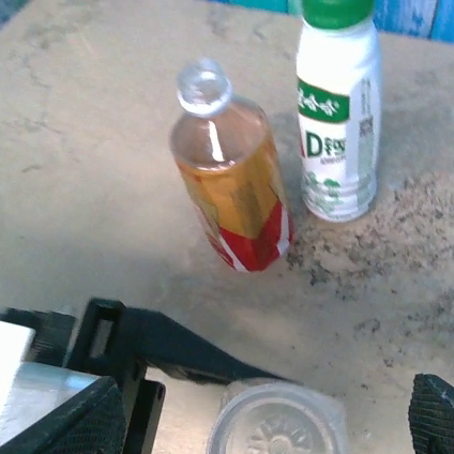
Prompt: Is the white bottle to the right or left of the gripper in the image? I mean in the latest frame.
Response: right

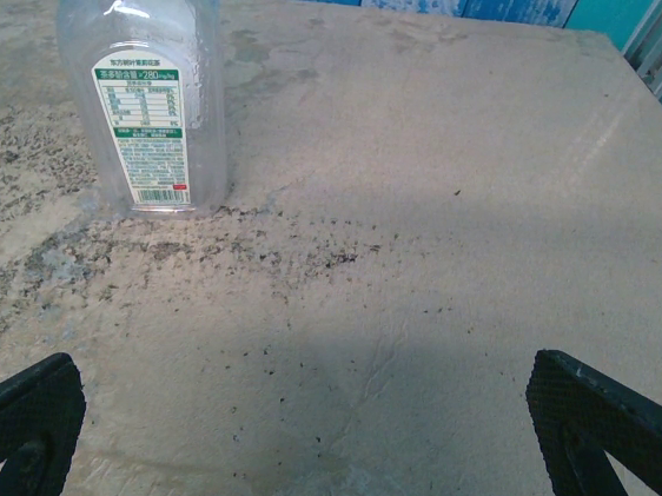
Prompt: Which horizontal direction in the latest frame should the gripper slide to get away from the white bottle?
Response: right

